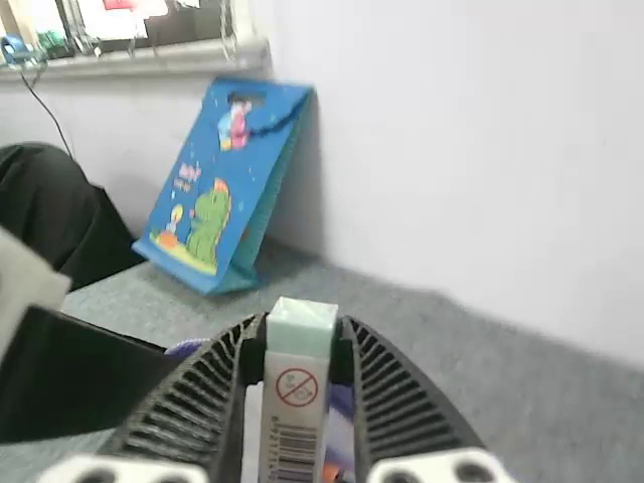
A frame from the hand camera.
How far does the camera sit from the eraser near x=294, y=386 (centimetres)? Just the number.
11.8

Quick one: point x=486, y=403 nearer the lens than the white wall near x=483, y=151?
yep

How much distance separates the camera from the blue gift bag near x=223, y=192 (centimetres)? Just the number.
54.2

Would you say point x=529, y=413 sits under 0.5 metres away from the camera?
yep

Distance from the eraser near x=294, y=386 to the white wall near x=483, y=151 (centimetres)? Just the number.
36.0

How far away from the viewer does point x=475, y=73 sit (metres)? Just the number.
0.405

